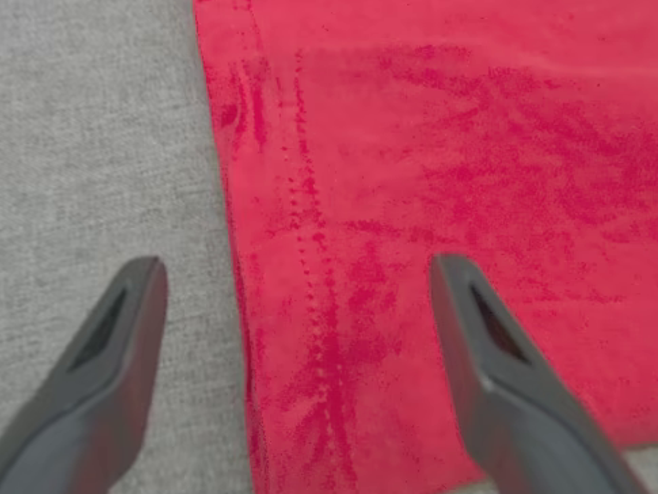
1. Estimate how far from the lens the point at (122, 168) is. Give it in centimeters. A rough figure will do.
Around 16 centimeters
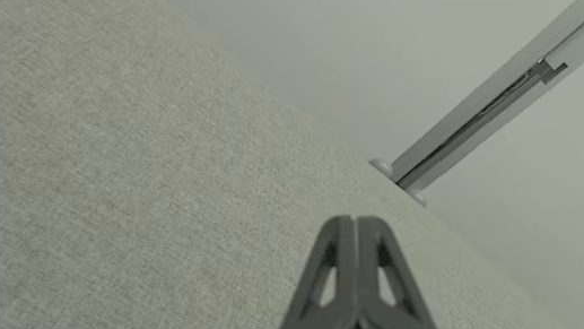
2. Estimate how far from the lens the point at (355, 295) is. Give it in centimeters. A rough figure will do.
Around 8 centimeters
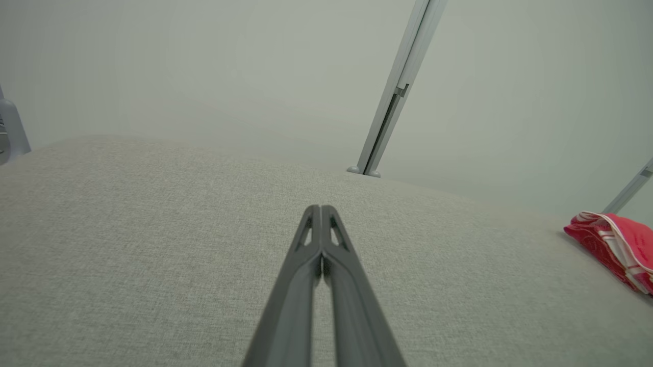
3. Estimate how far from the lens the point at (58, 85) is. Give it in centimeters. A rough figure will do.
Around 59 centimeters
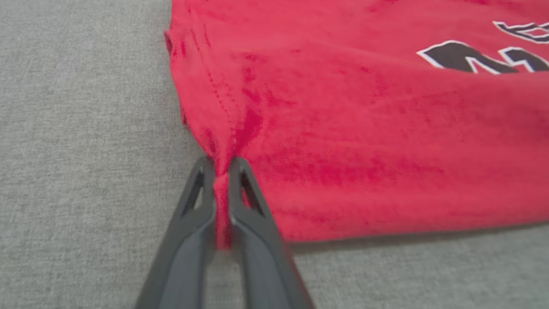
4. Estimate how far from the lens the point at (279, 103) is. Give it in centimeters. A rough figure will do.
Around 15 centimeters
